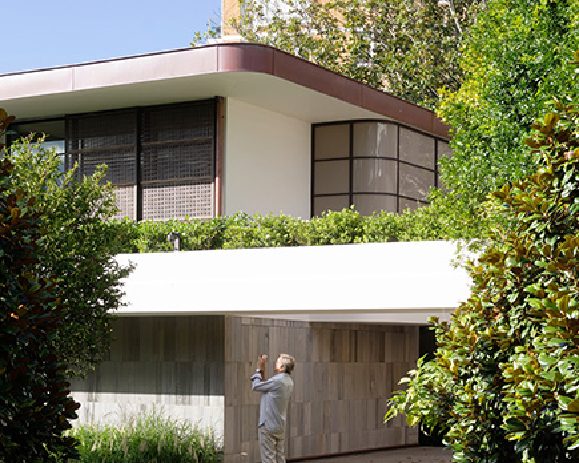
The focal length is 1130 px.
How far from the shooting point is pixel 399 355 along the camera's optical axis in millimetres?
25947

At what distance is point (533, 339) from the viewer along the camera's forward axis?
9174 mm

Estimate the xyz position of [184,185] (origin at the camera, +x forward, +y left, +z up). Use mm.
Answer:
(21542, 2009, 877)

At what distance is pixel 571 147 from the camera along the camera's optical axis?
9.29m

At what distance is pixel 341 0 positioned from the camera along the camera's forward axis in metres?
34.6

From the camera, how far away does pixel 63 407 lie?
10.1 metres

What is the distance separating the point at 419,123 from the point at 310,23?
37.1 ft

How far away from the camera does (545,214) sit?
9508 mm

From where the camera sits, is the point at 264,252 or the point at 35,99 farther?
the point at 35,99

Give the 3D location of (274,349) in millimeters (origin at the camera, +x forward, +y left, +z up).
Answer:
(20256, 264, -2104)

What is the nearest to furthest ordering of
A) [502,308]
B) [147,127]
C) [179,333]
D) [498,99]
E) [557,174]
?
[557,174] → [502,308] → [498,99] → [179,333] → [147,127]

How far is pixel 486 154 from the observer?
1409 centimetres

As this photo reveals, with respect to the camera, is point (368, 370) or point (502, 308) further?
point (368, 370)

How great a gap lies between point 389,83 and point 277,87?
536 inches

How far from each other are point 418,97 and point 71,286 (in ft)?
65.3

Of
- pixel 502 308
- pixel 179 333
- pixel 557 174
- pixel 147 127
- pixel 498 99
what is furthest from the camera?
pixel 147 127

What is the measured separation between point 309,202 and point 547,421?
14.8 m

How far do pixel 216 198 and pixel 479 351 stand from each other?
1042 cm

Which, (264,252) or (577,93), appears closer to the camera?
(577,93)

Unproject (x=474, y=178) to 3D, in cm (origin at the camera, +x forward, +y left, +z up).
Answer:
(1409, -229, 65)

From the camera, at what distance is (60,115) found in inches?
901

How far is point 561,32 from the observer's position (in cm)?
1405

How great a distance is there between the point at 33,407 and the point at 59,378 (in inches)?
20.1
